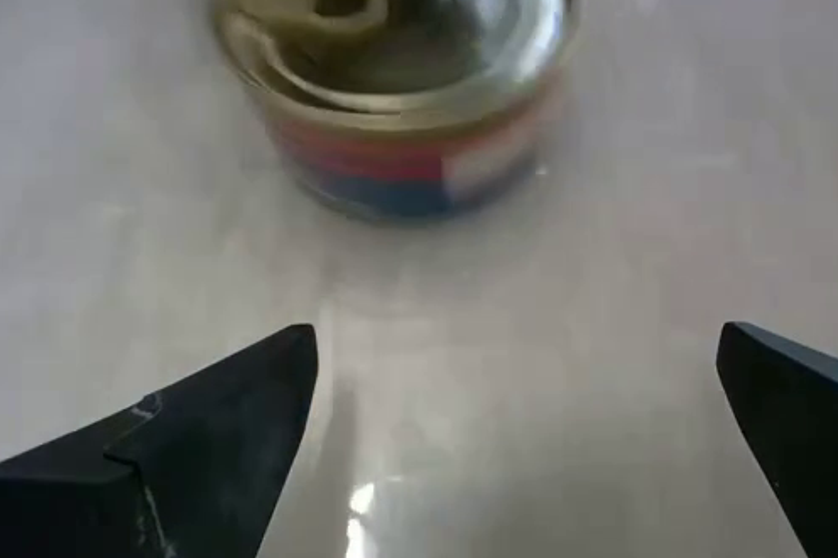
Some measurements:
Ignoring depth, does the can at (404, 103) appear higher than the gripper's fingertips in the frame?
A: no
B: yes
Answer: B
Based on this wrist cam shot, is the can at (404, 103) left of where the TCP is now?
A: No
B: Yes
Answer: B
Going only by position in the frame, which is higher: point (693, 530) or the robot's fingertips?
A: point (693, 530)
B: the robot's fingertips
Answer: B
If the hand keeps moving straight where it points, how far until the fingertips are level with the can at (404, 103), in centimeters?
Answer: 2.1 centimeters
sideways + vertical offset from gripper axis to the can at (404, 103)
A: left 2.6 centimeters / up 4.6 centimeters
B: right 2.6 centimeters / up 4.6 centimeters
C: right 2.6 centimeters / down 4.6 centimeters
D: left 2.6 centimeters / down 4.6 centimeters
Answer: A
